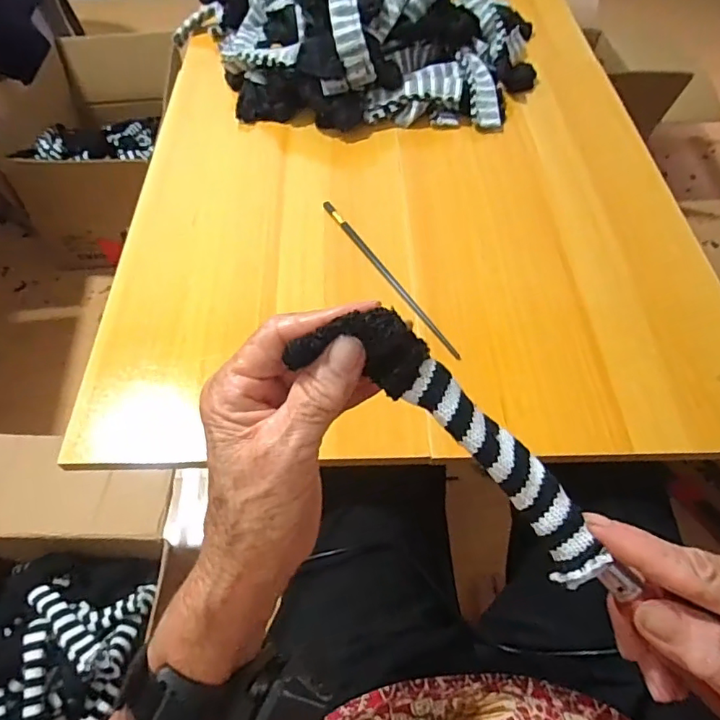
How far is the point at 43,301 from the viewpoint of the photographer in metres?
1.203

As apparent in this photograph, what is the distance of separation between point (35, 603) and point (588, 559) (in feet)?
1.941

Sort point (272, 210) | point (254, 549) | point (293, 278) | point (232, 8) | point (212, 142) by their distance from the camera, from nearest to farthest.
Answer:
1. point (254, 549)
2. point (293, 278)
3. point (272, 210)
4. point (212, 142)
5. point (232, 8)

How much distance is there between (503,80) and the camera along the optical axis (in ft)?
2.304

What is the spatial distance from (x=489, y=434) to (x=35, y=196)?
1187mm

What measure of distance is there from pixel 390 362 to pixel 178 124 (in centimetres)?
59.3

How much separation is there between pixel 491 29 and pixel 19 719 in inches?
38.08

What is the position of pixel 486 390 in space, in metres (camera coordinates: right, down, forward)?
(0.108, 0.026, 0.459)

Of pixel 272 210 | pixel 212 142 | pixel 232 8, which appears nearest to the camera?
pixel 272 210

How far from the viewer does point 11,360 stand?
1104 mm

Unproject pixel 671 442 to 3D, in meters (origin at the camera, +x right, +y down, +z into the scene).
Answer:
(0.247, 0.065, 0.429)

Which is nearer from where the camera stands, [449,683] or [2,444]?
[449,683]

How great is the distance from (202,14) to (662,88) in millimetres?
847

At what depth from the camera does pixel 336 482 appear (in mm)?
447

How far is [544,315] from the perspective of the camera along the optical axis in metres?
0.504

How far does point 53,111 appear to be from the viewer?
1324mm

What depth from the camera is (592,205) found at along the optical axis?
1.922 ft

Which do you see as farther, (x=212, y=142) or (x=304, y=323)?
(x=212, y=142)

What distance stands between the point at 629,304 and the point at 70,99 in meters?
1.441

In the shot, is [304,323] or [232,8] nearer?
[304,323]

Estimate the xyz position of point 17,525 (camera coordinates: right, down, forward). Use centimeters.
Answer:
(-41.8, 20.2, 64.0)

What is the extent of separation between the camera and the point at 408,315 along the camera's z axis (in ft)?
1.640

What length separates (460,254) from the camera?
0.545 m
